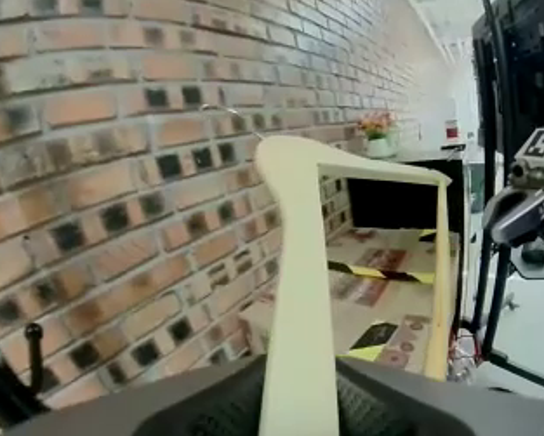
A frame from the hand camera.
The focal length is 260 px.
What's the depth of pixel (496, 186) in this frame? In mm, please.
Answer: 882 mm from the camera.
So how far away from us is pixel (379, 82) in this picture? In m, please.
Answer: Approximately 1.252 m.
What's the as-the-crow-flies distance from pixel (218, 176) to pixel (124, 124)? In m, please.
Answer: Around 0.210 m.
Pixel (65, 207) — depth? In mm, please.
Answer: Depth: 340 mm.
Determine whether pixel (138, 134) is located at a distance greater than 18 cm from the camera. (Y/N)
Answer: Y
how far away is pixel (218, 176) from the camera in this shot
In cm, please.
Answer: The depth is 54.7 cm.
